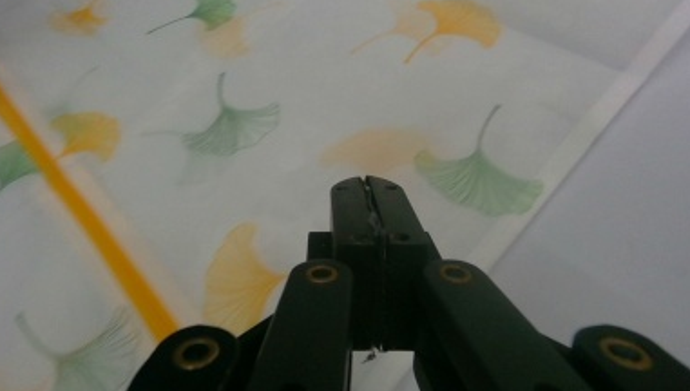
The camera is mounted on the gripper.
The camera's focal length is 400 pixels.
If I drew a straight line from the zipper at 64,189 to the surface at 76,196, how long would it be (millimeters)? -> The actual distance between the zipper at 64,189 and the surface at 76,196 is close to 11 millimeters.
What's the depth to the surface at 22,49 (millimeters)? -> In camera coordinates, the surface at 22,49 has a depth of 271 millimeters.
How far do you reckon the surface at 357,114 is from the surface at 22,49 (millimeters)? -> Going straight from the surface at 357,114 to the surface at 22,49 covers 254 millimeters.
